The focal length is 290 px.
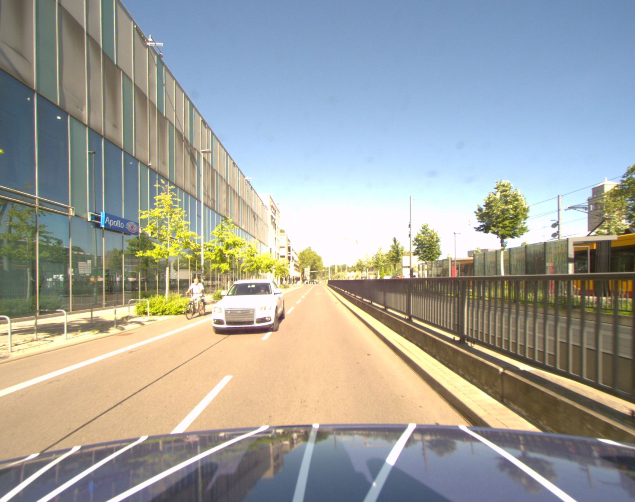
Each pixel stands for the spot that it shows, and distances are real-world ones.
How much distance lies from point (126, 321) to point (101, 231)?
219 inches

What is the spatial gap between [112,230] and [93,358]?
11.2 meters

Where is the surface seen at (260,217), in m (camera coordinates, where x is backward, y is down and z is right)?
(-55.99, -6.27, -10.90)

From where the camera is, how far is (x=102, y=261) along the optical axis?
1479 centimetres

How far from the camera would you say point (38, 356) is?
660cm

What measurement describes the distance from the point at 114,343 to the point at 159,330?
2.04 meters

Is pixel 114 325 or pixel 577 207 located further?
pixel 577 207

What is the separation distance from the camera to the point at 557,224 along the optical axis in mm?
29872

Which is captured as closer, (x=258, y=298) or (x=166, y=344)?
(x=166, y=344)

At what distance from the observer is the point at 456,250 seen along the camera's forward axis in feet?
72.3

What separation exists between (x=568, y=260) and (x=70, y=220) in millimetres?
21720

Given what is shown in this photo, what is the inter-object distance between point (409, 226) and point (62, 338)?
28547mm

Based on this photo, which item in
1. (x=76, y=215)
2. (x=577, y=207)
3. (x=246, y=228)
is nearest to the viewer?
(x=76, y=215)

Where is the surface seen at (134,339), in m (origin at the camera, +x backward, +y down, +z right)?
(-8.75, 2.80, -5.80)

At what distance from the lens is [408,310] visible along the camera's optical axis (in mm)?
6474

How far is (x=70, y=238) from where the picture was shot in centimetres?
1293

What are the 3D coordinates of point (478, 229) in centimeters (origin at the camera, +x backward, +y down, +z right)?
(-1533, -105, 849)

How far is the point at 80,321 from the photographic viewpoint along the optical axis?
11.7 metres

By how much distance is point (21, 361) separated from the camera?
620 cm

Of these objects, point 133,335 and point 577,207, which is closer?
point 133,335

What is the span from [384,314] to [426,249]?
1681 centimetres

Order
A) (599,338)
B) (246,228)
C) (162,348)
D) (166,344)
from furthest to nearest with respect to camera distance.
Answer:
(246,228) → (166,344) → (162,348) → (599,338)

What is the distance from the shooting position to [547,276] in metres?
12.9
